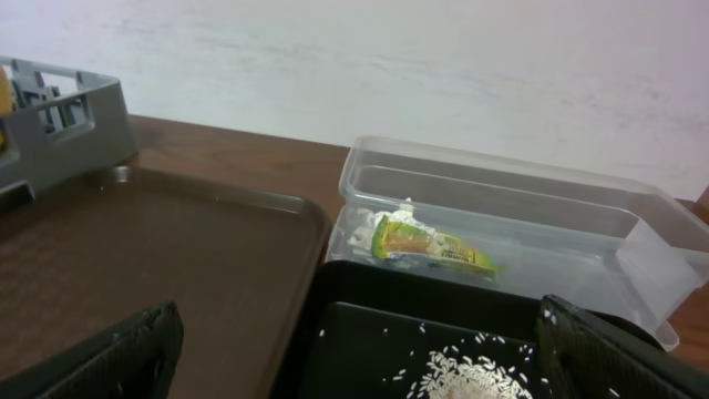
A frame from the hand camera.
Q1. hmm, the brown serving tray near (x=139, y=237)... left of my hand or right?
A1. left

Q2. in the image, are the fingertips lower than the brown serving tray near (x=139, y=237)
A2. yes

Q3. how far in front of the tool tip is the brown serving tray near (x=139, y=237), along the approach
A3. around 23.2 cm

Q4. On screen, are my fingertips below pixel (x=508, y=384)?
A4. no

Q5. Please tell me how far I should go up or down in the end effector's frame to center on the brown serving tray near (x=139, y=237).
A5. down 11.1 cm

